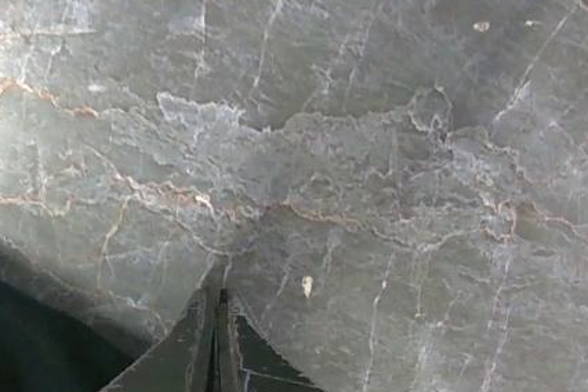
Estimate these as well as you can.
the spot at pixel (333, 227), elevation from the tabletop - 0 millimeters
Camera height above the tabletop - 142 millimeters
